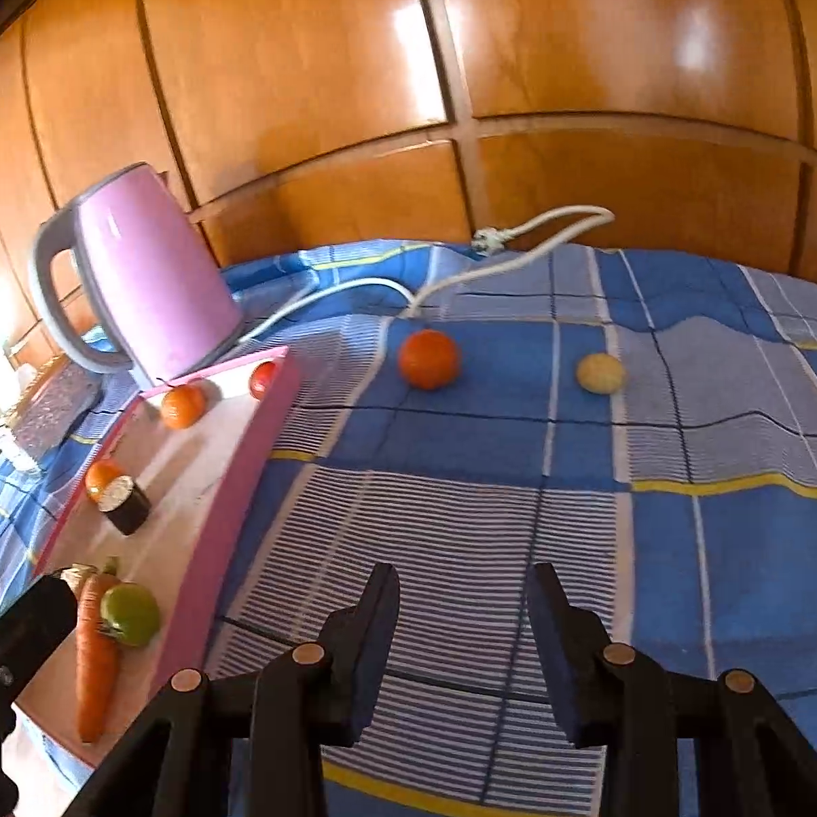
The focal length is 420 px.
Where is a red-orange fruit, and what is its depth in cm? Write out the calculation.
Position in the image: (427, 359)
Edge pixels: (397, 358), (460, 361)
Apparent size = √((460 − 397)² + (361 − 358)²) = 63 px
Actual size ≈ 4.1 cm
Depth = focal length × actual size / apparent size = 420 × 4.1 / 63 = 27.3 cm
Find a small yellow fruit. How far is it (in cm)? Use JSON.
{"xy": [599, 374], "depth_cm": 24.3}
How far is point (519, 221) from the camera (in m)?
0.403
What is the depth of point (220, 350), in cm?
36.7
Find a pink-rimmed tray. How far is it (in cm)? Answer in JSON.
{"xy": [238, 483], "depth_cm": 20.9}
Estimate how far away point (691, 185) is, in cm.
32.2
